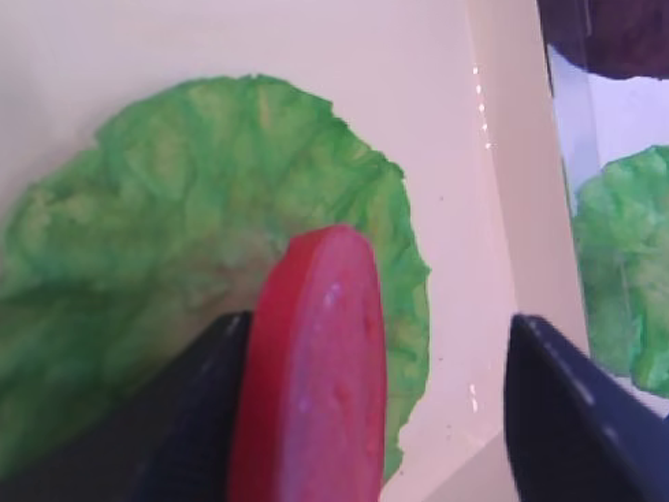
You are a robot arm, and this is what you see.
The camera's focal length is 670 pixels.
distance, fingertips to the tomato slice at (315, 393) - 2 cm
